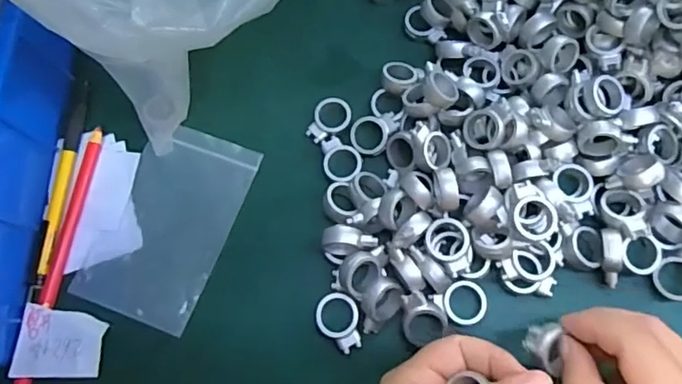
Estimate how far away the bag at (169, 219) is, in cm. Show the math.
Edges: (207, 133), (121, 314)
True size ≈ 13.2 cm
Size in pixels = √((207 − 121)² + (314 − 133)²) = 200 px
Focal length ≈ 530 px
Depth = focal length × true size / size in pixels = 530 × 13.2 / 200 = 35.0 cm
